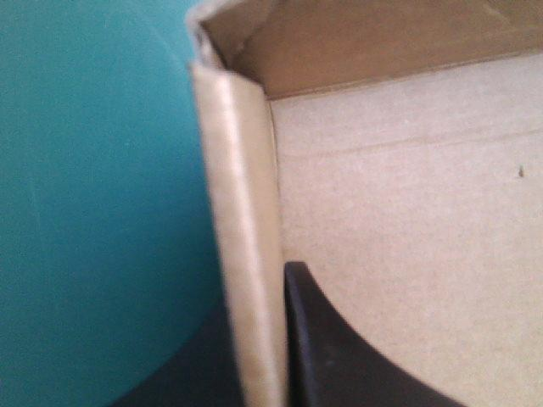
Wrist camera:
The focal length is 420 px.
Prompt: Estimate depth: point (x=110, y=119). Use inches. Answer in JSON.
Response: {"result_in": 7}

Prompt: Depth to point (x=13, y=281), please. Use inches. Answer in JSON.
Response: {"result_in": 7}

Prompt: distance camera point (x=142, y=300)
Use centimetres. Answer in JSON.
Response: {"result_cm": 17}

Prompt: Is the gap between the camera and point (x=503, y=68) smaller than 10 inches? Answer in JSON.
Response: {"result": true}

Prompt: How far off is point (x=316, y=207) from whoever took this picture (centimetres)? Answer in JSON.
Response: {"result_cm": 16}

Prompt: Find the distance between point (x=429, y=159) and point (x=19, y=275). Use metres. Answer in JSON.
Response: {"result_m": 0.17}

